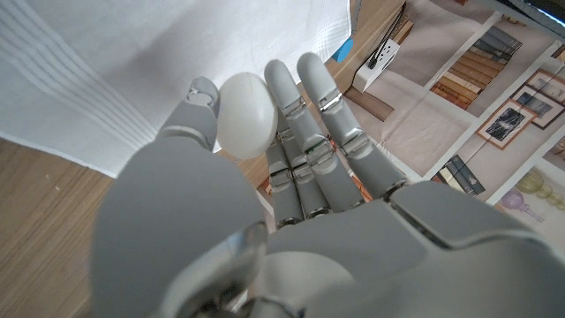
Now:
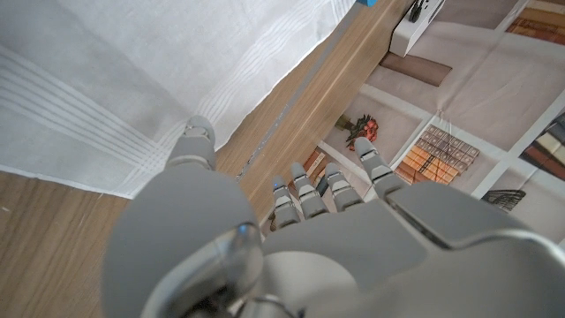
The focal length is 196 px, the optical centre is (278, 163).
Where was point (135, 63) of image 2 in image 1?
[176, 91]
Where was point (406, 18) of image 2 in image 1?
[366, 65]
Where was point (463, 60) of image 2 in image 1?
[402, 105]
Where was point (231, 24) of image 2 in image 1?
[243, 68]
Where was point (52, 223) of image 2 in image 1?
[81, 202]
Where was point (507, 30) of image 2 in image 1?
[430, 89]
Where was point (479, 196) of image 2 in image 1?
hidden
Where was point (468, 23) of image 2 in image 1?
[408, 77]
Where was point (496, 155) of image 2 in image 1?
[415, 178]
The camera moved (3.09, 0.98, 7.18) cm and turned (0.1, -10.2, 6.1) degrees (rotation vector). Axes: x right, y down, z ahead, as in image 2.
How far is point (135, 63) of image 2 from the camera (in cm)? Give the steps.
In image 1: (176, 91)
Lens distortion: small, but non-square pixels can throw off triangulation
Depth ≈ 14.3 cm
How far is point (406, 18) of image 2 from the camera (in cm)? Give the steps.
In image 1: (366, 65)
Lens distortion: small, but non-square pixels can throw off triangulation
Depth ≈ 46.3 cm
